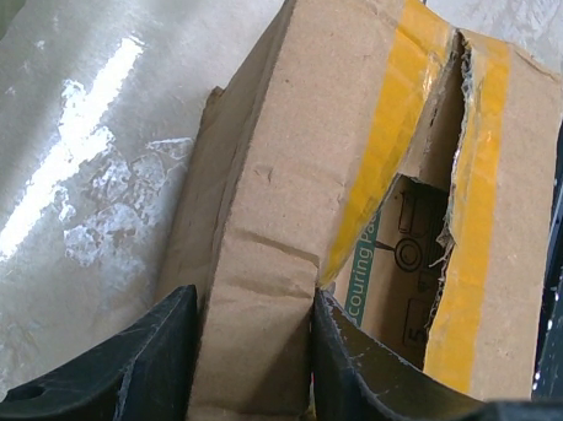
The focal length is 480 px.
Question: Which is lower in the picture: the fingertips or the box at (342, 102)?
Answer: The fingertips are lower in the picture.

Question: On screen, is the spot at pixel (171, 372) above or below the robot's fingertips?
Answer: The spot at pixel (171, 372) appears below the robot's fingertips in the photo.

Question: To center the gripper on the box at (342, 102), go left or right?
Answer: With the gripper as reference, the box at (342, 102) sits to the right.

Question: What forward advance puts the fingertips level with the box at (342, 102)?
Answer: The fingertips would draw even with the box at (342, 102) after a forward move of 4 cm.

